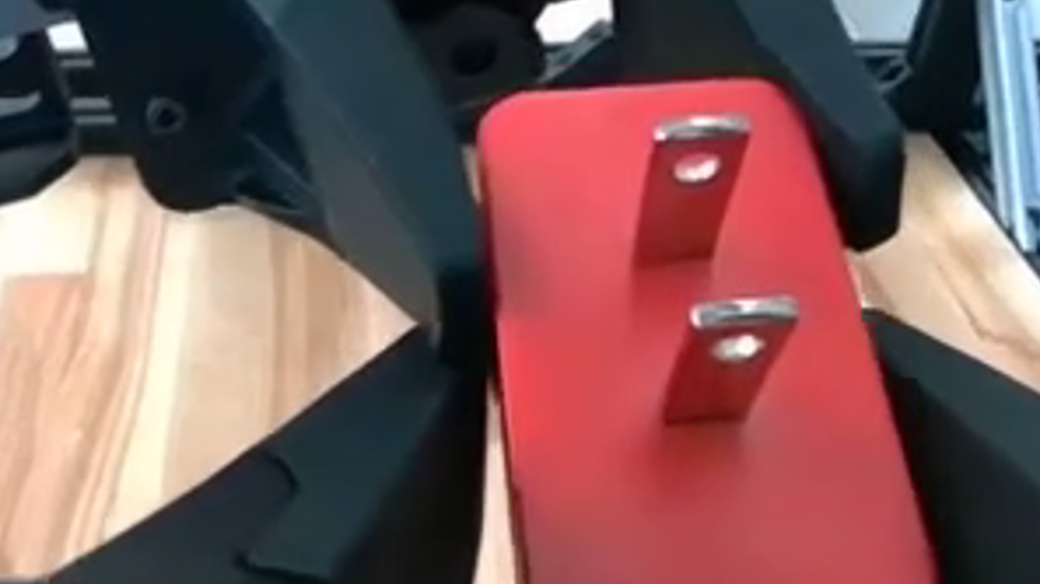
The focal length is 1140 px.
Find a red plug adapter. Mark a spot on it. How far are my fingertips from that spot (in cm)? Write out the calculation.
Where the fingertips would meet: pixel (665, 375), depth ~ 11.0 cm
Red plug adapter: pixel (719, 533), depth ~ 8.1 cm
Forward = object depth - fingertip depth = 8.1 - 11.0 = -2.9 cm
Right of the fingertips ~ 0.1 cm
Down from the fingertips ~ 0.7 cm
Distance = sqrt(forward**2 + right**2 + down**2) = sqrt((-2.9)**2 + 0.1**2 + 0.7**2) = 3.0 cm
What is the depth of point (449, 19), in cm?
16.8
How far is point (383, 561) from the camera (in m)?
0.067
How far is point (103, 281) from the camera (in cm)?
51.7
